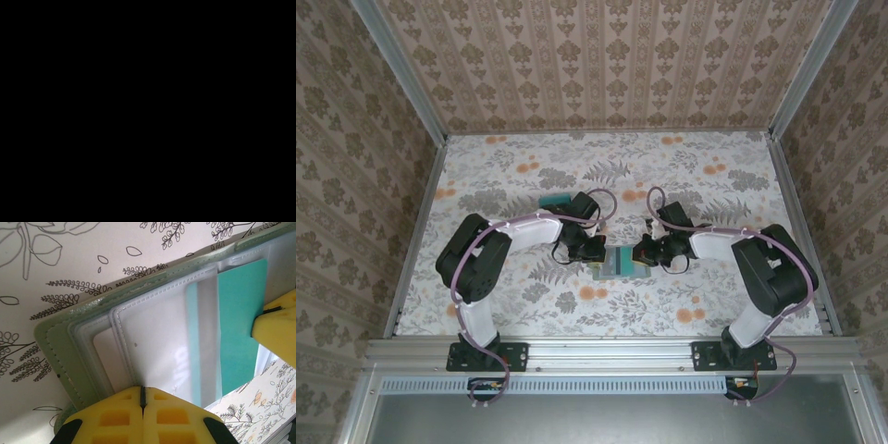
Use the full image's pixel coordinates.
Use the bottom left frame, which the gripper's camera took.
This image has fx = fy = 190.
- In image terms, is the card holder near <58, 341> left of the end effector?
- Yes
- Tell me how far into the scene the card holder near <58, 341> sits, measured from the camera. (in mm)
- It's about 71 millimeters away.
